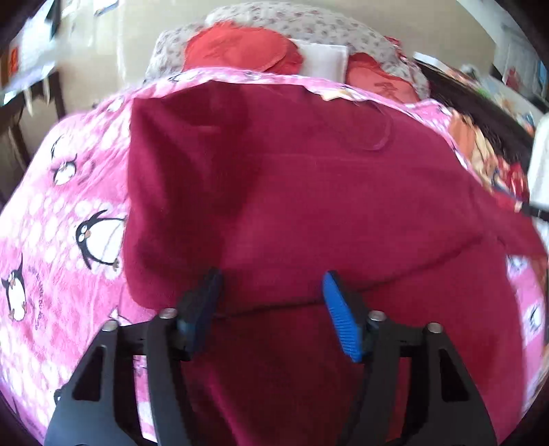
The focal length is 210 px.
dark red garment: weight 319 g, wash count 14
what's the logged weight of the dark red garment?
The dark red garment is logged at 319 g.

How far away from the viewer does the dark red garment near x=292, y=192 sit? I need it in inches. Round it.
6

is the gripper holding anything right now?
No, nothing is visibly held between the fingers, though they're right by the dark red fabric.

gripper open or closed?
It's open, with a clear gap between the two fingers.

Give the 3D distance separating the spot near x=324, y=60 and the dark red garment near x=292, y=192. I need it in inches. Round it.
28

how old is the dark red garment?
can't tell from a photo

